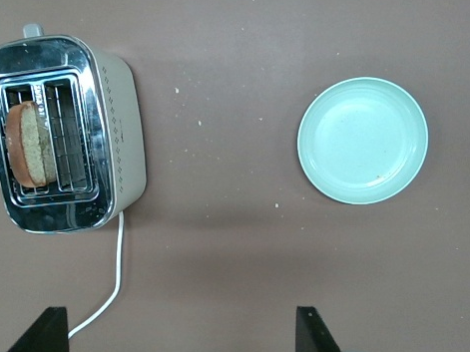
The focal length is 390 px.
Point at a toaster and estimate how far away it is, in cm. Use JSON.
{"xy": [81, 90], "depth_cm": 46.8}
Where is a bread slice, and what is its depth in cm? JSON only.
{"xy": [28, 142], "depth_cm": 44.8}
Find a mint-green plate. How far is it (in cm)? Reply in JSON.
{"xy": [362, 135], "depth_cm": 61.1}
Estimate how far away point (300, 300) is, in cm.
66.7
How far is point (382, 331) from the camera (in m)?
0.660
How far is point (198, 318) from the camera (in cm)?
69.0
